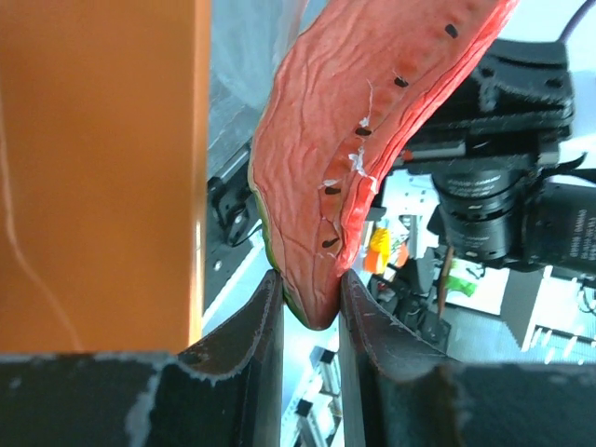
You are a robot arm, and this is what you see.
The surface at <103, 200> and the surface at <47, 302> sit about 0.06 meters from each other.
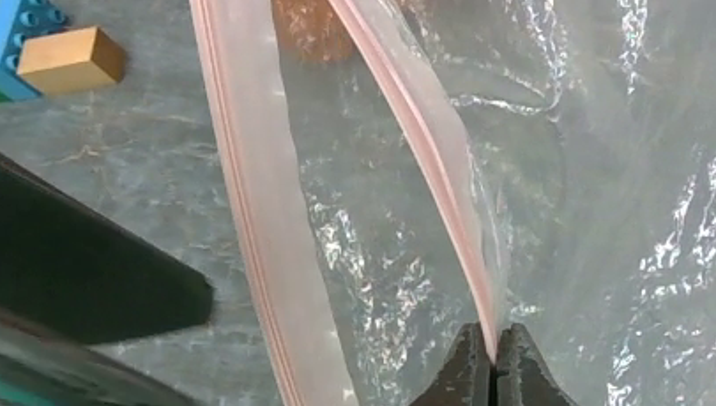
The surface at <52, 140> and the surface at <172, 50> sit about 0.09 meters from each other.
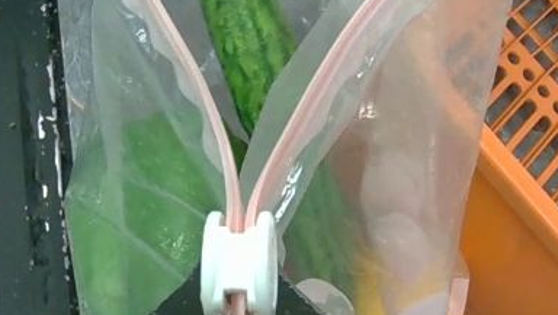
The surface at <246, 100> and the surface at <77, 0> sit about 0.26 meters from each other.
